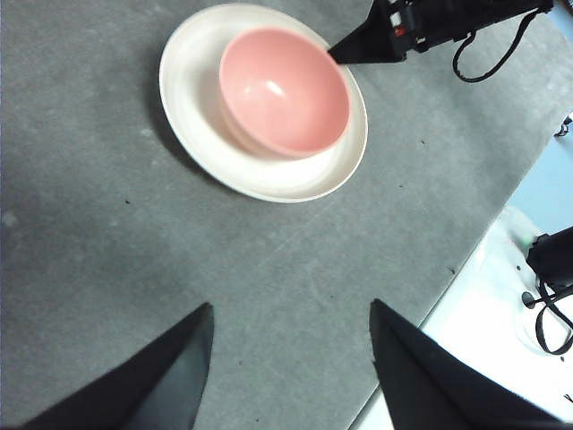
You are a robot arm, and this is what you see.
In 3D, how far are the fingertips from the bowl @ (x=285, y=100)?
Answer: approx. 33.6 centimeters
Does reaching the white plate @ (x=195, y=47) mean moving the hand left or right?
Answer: left
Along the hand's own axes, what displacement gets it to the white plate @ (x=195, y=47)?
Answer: left: 9.6 centimeters / up: 8.5 centimeters / forward: 32.3 centimeters
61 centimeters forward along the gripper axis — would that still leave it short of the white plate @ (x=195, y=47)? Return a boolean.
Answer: false
